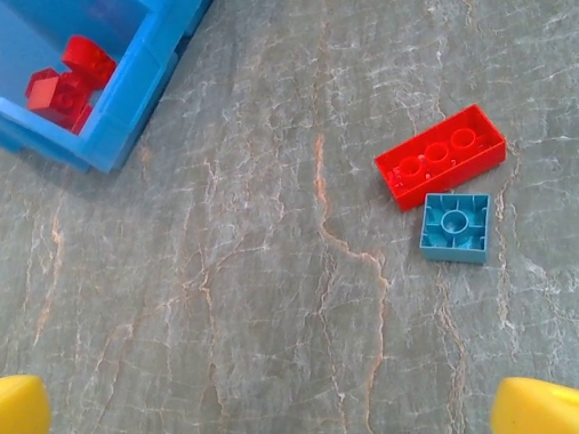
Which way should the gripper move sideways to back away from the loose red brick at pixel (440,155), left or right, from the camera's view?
left
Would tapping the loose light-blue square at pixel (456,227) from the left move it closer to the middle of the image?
no
